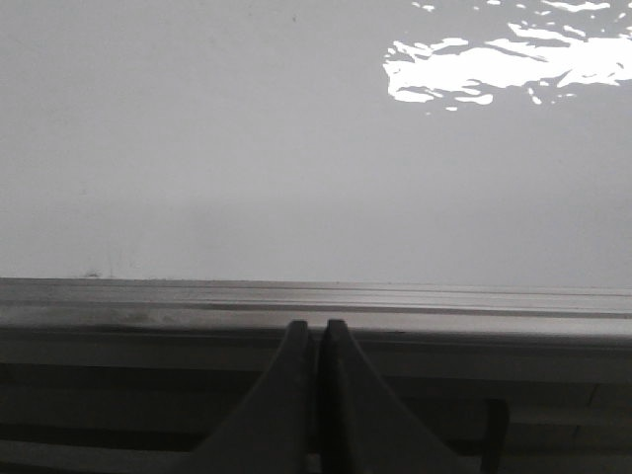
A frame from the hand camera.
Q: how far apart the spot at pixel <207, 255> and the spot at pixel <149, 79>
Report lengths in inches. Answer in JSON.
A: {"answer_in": 3.4}
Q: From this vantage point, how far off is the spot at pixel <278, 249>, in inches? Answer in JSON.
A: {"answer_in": 7.6}
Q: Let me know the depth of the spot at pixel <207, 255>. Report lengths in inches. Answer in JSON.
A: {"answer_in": 7.8}
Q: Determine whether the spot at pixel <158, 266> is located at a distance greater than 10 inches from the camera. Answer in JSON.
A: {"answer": false}
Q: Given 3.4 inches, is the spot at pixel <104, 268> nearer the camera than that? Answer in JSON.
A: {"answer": false}
